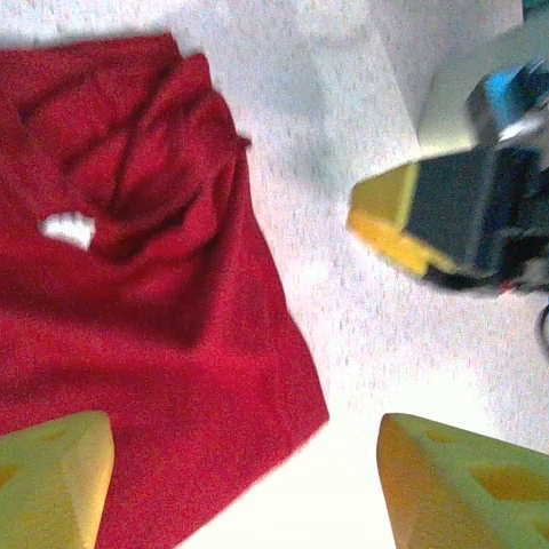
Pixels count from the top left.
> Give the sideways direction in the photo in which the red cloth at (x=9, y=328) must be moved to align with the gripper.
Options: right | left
right
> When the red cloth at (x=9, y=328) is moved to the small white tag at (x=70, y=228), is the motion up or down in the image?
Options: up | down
up
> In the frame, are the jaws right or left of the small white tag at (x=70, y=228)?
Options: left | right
right
